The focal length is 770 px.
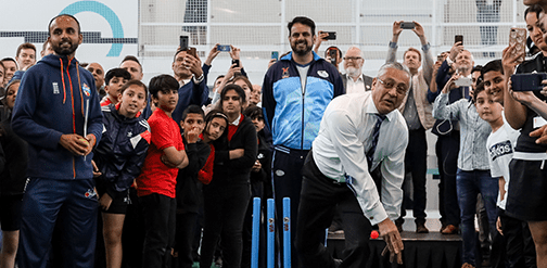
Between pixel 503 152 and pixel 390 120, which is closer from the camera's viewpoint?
pixel 390 120

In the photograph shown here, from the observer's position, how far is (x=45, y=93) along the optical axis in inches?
216

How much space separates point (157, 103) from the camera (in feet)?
21.6

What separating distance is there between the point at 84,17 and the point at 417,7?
21.0 ft

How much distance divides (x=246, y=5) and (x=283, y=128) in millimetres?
10170

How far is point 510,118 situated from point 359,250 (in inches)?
46.8

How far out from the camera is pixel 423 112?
8932mm

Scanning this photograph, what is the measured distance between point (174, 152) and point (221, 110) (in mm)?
1011

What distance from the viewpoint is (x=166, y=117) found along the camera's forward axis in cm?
652

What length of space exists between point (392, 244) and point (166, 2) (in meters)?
11.7

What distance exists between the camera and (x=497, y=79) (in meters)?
5.27

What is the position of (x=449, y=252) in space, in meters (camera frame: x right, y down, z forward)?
(1.91, 1.28, 8.24)

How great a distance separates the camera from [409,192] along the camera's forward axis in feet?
31.1

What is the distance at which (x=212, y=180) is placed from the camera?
6928 millimetres

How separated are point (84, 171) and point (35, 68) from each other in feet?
2.60

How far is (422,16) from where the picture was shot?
14.7 meters

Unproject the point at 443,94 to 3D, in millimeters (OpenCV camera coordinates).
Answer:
(1795, -414, 8039)

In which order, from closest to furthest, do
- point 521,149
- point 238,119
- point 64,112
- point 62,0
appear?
point 521,149 < point 64,112 < point 238,119 < point 62,0

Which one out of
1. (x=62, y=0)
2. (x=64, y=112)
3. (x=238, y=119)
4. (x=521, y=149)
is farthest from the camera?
(x=62, y=0)

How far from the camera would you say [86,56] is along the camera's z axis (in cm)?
1477

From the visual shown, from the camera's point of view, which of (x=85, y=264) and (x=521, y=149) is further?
(x=85, y=264)

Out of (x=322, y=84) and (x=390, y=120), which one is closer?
(x=390, y=120)

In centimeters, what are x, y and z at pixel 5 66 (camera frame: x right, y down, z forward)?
(-272, -69, 804)
